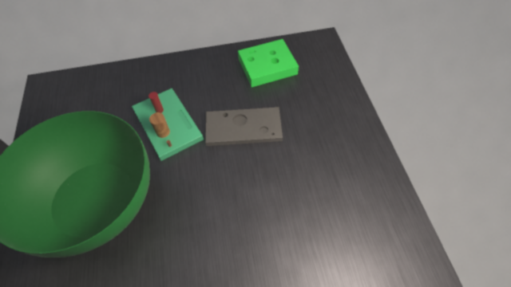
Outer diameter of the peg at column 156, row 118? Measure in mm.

27 mm.

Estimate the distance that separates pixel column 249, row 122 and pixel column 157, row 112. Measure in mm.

188 mm.

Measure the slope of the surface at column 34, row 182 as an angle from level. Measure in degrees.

49 deg.

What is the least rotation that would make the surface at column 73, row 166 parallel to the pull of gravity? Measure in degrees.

53 deg.

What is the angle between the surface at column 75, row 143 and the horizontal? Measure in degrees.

56 deg.

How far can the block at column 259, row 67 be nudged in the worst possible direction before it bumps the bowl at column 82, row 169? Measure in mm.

269 mm.

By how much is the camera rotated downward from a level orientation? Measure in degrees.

58 deg.

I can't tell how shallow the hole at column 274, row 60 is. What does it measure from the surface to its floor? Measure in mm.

12 mm.

